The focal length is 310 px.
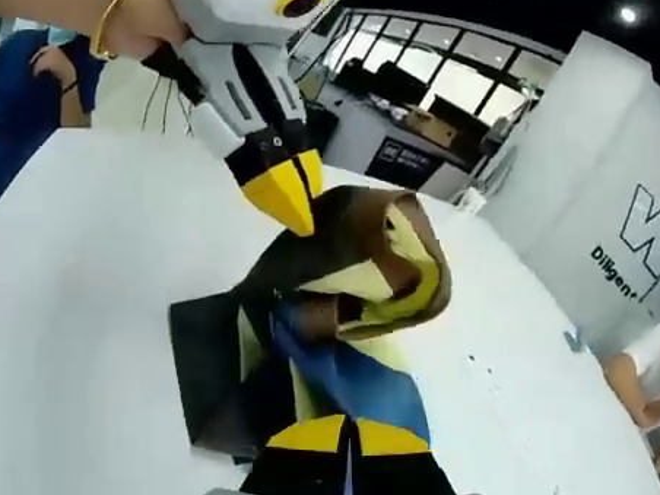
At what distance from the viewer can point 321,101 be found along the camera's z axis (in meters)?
2.60

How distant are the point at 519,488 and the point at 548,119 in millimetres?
2663

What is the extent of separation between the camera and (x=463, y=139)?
226.1 centimetres

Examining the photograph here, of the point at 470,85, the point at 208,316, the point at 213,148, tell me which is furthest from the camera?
the point at 470,85

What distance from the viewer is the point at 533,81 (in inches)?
100.76

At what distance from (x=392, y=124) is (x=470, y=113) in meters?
1.98

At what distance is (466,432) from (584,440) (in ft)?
1.04

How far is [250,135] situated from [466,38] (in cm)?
464.6

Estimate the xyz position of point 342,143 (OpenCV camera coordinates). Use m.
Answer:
(0.094, -0.825, 2.359)

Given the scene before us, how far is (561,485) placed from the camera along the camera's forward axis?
0.716ft

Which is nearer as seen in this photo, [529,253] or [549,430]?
[549,430]

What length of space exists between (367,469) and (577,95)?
112.68 inches

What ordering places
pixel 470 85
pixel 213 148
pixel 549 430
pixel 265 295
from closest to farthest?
pixel 213 148
pixel 265 295
pixel 549 430
pixel 470 85

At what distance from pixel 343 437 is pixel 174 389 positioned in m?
0.14

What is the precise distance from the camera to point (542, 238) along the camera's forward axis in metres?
2.09

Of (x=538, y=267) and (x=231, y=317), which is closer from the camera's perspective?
(x=231, y=317)

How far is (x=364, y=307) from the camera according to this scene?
189 mm

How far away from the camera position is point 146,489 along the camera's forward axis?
0.379ft

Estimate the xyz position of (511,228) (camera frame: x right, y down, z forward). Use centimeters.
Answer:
(147.5, -18.6, 221.4)

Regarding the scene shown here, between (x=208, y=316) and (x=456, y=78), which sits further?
(x=456, y=78)

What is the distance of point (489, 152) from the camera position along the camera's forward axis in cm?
219.5

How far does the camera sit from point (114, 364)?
0.17 m

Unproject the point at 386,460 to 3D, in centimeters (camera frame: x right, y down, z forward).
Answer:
(1.6, 6.1, 7.3)
